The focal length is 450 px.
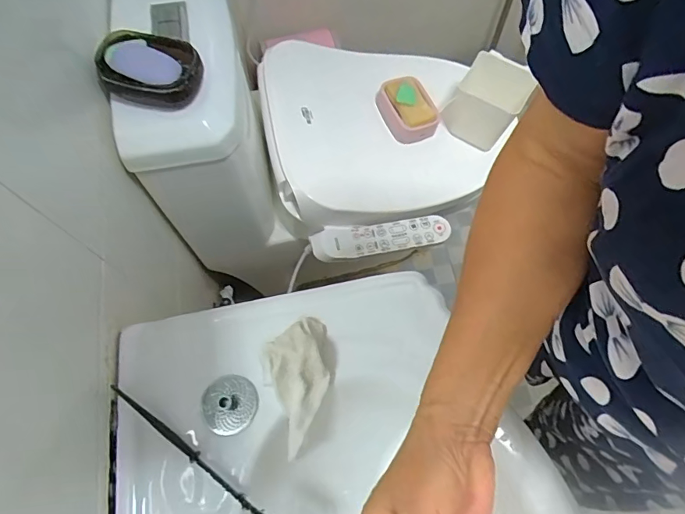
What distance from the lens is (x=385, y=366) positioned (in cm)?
46.2

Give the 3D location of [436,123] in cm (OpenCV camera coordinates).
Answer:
(17.7, -25.1, 84.3)

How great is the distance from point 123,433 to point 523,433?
380 mm

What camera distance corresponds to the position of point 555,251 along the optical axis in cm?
30.1

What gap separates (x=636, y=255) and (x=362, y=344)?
300 millimetres

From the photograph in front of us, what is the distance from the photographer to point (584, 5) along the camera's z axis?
189 mm

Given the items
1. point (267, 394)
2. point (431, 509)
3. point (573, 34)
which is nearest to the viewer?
point (573, 34)

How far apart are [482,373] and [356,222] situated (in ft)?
1.73

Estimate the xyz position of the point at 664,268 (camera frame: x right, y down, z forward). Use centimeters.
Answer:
(13.7, 0.5, 19.1)

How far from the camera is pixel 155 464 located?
42.8 cm

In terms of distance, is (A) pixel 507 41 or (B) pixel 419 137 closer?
(B) pixel 419 137

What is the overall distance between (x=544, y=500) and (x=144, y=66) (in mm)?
621

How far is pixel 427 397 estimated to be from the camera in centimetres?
30.4

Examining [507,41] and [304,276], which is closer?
[304,276]

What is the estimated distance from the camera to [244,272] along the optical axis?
92.5 cm

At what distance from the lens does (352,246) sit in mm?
786

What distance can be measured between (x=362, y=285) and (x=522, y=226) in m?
0.22

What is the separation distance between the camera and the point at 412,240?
79.2cm

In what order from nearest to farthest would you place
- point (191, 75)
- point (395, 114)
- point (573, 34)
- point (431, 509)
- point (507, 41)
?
point (573, 34)
point (431, 509)
point (191, 75)
point (395, 114)
point (507, 41)

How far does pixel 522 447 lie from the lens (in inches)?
16.10

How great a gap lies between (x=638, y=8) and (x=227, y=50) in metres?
0.85

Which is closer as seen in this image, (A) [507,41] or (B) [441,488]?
(B) [441,488]

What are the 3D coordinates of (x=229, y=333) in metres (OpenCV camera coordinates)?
(-0.120, 0.081, 0.477)
